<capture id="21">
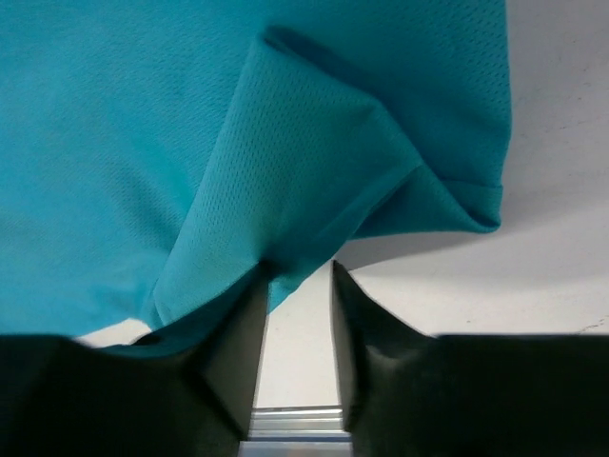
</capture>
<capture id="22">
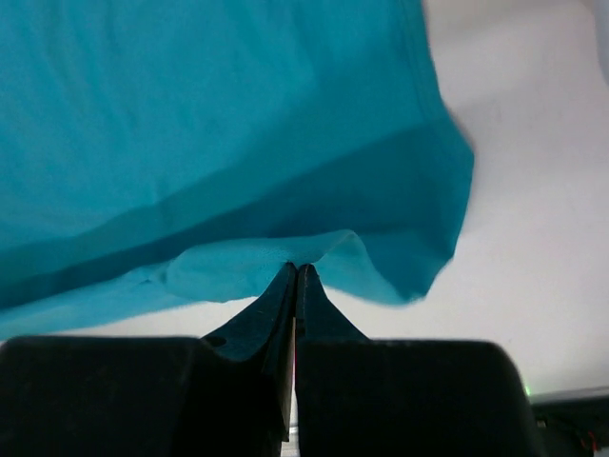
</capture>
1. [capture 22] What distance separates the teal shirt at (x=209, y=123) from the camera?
around 26.8 cm
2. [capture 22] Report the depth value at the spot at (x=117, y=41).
around 24.1 cm
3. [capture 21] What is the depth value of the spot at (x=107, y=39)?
around 9.5 cm
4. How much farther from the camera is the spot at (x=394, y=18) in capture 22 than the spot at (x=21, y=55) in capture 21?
11.6 cm
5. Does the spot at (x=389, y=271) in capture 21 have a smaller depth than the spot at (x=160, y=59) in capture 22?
yes
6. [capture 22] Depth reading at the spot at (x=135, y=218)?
around 32.2 cm
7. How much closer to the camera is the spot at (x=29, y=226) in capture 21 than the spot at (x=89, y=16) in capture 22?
7.8 cm
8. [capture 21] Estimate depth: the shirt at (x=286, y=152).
around 10.3 cm
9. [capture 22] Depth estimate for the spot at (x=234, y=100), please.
around 25.6 cm
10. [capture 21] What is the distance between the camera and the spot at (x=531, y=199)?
around 11.2 cm
